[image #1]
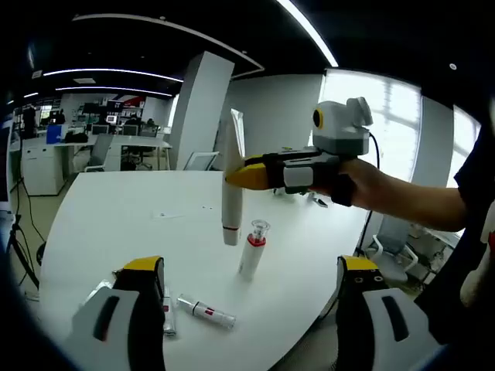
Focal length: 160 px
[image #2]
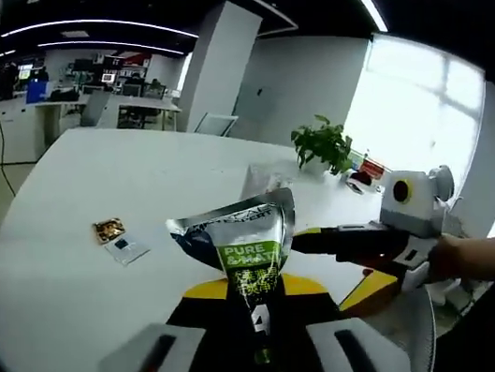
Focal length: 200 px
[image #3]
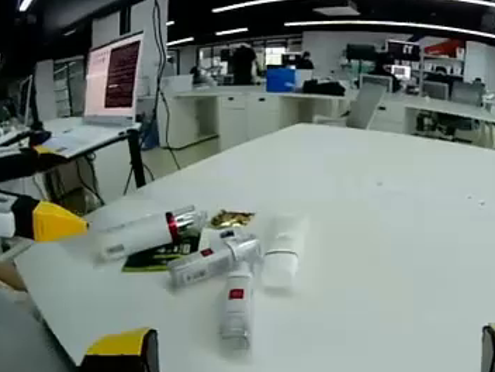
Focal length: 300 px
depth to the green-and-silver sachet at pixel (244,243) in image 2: 11.7 cm.
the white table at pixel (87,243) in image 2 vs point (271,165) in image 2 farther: Point (271,165) in image 2.
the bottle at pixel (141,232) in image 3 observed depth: 42.1 cm.
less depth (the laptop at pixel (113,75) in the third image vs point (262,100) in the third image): The laptop at pixel (113,75) in the third image.
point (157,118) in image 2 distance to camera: 319.0 cm.
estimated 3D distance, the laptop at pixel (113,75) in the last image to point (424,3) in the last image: 595.0 cm.
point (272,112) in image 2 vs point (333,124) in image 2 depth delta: 77.4 cm.
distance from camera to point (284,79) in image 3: 286.6 cm.
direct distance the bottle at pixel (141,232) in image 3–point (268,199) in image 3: 25.2 cm.
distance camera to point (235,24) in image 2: 229.5 cm.
